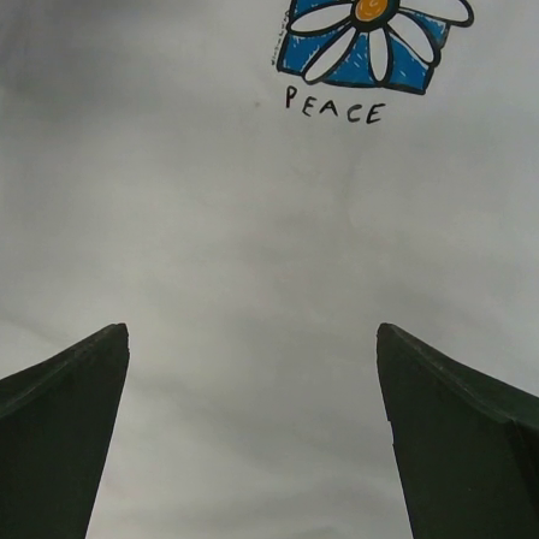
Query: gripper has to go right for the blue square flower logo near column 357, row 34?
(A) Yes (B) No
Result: (A) Yes
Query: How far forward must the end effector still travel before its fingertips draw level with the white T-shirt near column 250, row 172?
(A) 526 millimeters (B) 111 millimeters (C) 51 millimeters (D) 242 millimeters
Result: (B) 111 millimeters
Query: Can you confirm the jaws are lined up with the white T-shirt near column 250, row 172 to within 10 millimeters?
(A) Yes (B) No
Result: (B) No
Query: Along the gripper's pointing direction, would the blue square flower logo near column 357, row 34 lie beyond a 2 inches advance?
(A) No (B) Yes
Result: (B) Yes
